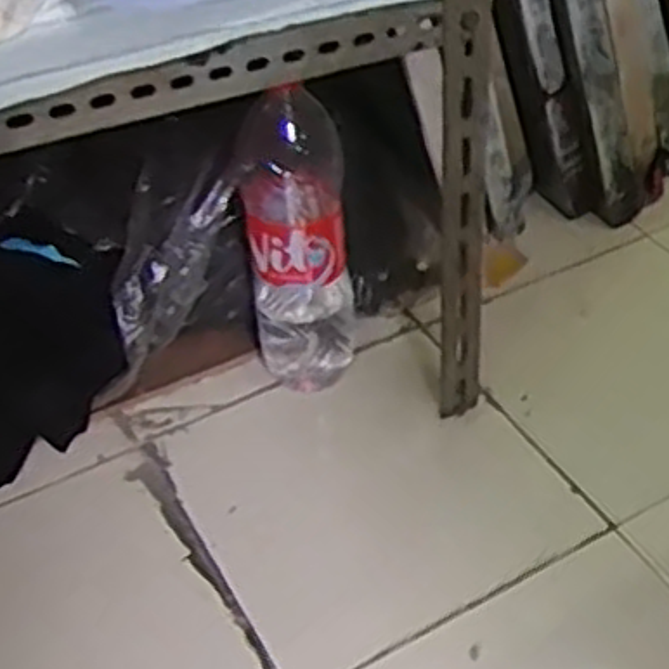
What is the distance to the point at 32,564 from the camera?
3.094 feet

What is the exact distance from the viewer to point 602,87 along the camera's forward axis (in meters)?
1.062

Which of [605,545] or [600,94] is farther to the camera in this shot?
[600,94]

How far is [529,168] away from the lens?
4.001 feet

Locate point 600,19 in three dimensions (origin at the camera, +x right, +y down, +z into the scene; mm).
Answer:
(256, -303, 1001)

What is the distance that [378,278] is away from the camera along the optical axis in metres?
1.093

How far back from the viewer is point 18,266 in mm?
1078

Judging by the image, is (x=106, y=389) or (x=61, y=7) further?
(x=106, y=389)

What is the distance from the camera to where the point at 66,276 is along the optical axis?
1101mm

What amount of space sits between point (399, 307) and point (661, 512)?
36.1 cm

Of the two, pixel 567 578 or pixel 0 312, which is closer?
pixel 567 578

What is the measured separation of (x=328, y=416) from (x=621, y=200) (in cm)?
43.3

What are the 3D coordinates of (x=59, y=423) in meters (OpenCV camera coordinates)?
(-0.250, 0.081, 1.005)

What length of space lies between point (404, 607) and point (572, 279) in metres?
0.453

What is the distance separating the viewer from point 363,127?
103.3 cm

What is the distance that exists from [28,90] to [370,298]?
0.516m

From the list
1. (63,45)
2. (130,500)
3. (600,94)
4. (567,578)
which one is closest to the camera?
(63,45)

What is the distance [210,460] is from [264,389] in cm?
9.6

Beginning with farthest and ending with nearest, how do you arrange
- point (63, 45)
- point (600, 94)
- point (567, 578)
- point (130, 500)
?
point (600, 94) → point (130, 500) → point (567, 578) → point (63, 45)

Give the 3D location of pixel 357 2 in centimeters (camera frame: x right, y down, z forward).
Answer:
(1.5, -21.9, 69.6)

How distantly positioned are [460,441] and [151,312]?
12.12 inches

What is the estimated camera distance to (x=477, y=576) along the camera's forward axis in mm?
846

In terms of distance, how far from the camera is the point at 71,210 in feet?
3.819
